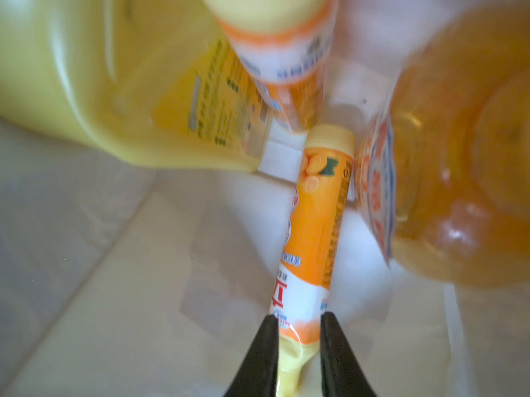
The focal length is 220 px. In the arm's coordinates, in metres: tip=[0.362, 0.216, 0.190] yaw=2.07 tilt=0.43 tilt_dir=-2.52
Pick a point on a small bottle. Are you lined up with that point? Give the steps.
Small bottle: at (303, 279)
Where the gripper would land: (306, 254)
Error right in the image: about -0.003 m
Error up in the image: about -0.020 m
Image right, in the arm's axes = (cos(yaw), sin(yaw)) = (cos(2.07), sin(2.07)) = (-0.479, 0.878)
Image up, in the arm's axes = (-sin(yaw), cos(yaw)) = (-0.878, -0.479)
Move = error right * image right + error up * image up = -0.003 * (-0.479, 0.878) + (-0.020) * (-0.878, -0.479) = (0.019, 0.007) m
Target = tip + move = (0.362, 0.216) + (0.019, 0.007) = (0.381, 0.223) m
Length of the move = sqrt(0.019^2 + 0.007^2) = 0.02025 m
Lined up (within 0.02 m)? 0.02025 >= 0.02, so no
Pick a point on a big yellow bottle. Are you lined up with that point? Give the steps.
Big yellow bottle: at (123, 77)
Where the gripper would land: (306, 254)
Error right in the image: about -0.058 m
Error up in the image: about 0.088 m
Image right, in the arm's axes = (cos(yaw), sin(yaw)) = (cos(2.07), sin(2.07)) = (-0.479, 0.878)
Image up, in the arm's axes = (-sin(yaw), cos(yaw)) = (-0.878, -0.479)
Move = error right * image right + error up * image up = -0.058 * (-0.479, 0.878) + 0.088 * (-0.878, -0.479) = (-0.049, -0.093) m
Target = tip + move = (0.362, 0.216) + (-0.049, -0.093) = (0.313, 0.123) m
Length of the move = sqrt((-0.049)^2 + (-0.093)^2) = 0.105 m
Lined up (within 0.02 m)? 0.105 >= 0.02, so no
